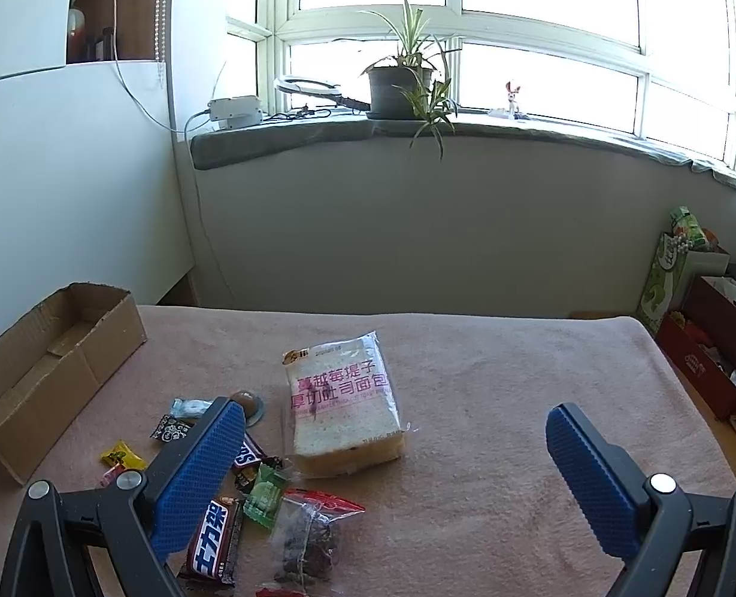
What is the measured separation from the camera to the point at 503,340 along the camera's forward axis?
36.3 cm

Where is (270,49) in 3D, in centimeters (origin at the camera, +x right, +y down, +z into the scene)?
(-40.9, -99.5, 119.7)

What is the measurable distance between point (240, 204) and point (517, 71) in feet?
3.953

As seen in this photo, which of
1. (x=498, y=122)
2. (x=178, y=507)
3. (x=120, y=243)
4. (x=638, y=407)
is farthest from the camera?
(x=498, y=122)

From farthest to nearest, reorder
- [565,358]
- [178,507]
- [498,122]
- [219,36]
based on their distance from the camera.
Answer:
[219,36]
[498,122]
[565,358]
[178,507]

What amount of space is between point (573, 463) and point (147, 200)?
0.827m

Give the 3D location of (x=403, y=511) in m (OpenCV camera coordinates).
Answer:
(0.022, 0.142, 0.216)

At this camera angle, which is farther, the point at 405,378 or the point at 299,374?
the point at 405,378

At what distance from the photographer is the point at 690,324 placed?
0.623m

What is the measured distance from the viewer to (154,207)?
0.695 meters

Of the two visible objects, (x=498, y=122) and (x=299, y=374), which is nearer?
(x=299, y=374)

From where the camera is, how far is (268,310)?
0.883 metres

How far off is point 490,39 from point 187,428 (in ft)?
5.037

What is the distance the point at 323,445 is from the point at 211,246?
72.1 cm

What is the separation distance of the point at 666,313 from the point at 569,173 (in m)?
0.430

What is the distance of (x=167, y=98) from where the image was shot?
2.163 ft

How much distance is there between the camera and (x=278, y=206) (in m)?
0.768

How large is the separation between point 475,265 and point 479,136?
0.285 metres

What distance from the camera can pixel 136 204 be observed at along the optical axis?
0.631m

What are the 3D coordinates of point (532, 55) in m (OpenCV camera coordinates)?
(0.652, -0.995, 1.152)

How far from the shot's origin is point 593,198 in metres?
0.696

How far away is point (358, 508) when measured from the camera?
0.685 ft

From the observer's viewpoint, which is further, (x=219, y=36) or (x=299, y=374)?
(x=219, y=36)
